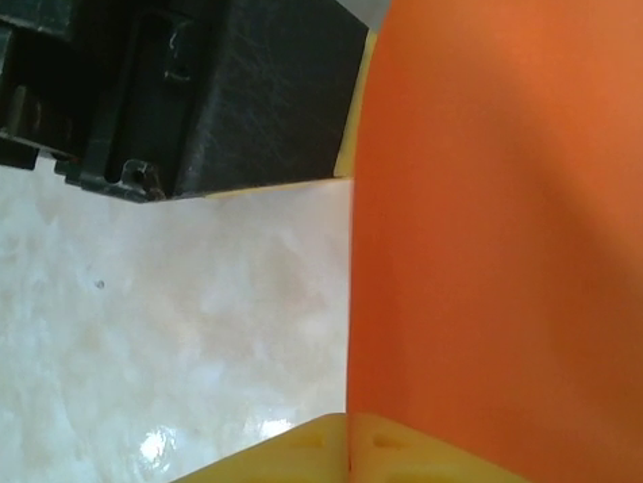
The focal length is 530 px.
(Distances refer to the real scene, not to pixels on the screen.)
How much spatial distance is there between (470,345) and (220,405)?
0.089 meters

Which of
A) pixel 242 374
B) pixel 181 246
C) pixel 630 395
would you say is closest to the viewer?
pixel 630 395

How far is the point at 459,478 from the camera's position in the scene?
68 millimetres

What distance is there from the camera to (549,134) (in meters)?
0.130

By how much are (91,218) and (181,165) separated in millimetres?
138

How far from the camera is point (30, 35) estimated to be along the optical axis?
0.279 feet

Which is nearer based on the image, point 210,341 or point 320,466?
point 320,466

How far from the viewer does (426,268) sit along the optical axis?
0.138 m

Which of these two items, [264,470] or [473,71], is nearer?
[264,470]

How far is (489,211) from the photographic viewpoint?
134mm

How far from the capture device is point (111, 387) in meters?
0.205

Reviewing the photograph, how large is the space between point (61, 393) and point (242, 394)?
0.303 feet

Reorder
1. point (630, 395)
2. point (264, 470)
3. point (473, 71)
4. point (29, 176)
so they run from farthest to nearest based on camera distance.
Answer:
1. point (29, 176)
2. point (473, 71)
3. point (630, 395)
4. point (264, 470)

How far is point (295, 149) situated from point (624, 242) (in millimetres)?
80

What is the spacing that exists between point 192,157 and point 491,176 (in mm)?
74

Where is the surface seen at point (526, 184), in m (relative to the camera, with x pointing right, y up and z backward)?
(0.052, 0.014, -0.131)

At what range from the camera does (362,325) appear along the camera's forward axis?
5.79 inches

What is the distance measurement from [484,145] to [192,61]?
7.5cm

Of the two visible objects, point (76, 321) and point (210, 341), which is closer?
point (210, 341)

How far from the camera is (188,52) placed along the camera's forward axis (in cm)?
10.5

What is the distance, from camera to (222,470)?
0.236ft

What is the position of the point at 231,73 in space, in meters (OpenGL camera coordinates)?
(-0.018, 0.033, -0.106)

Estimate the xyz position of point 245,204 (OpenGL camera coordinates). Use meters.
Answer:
(-0.026, 0.013, -0.186)
